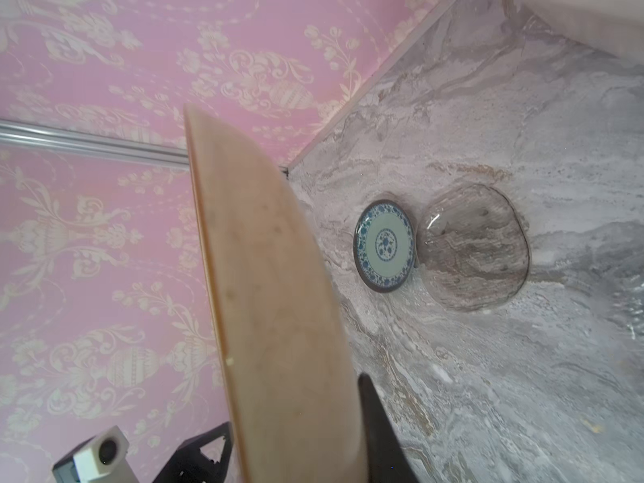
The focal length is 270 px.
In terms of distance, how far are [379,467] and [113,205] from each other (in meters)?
0.81

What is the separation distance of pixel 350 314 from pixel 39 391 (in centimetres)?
62.8

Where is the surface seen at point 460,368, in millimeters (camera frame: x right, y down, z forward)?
(186, 159, 359)

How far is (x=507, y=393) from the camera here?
0.31 metres

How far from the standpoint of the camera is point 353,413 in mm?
67

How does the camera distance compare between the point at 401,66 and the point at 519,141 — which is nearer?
the point at 519,141

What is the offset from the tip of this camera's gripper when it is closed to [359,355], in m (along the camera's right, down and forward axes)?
(0.072, 0.163, 0.445)

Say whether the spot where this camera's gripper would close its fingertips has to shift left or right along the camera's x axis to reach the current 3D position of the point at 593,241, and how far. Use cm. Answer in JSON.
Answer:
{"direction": "right", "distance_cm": 25.3}

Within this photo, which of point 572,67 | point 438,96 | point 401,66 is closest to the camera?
point 572,67

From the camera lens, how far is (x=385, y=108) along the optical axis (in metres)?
0.48

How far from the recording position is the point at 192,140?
0.07m

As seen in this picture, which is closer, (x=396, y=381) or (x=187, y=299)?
(x=396, y=381)

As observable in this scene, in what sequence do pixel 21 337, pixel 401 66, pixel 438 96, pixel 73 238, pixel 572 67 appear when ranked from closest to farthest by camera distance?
pixel 572 67
pixel 438 96
pixel 401 66
pixel 21 337
pixel 73 238

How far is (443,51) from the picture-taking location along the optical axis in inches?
14.95

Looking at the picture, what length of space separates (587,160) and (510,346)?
198 mm

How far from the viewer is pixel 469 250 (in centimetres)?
34.7

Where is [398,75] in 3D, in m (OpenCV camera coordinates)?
(0.132, -0.269, 0.457)

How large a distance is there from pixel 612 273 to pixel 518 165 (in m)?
0.13

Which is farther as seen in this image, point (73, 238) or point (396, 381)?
point (73, 238)

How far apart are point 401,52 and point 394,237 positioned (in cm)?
29.6

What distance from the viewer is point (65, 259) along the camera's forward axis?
61.4 cm

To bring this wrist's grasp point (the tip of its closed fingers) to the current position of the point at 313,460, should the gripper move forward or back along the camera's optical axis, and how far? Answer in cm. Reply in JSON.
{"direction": "back", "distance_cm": 3.8}

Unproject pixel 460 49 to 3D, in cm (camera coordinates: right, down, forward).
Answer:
(19.0, -24.6, 35.8)

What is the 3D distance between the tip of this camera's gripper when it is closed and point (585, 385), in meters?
0.30

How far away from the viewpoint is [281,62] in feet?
1.63

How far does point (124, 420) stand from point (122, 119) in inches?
24.32

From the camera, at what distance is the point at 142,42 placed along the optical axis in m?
0.44
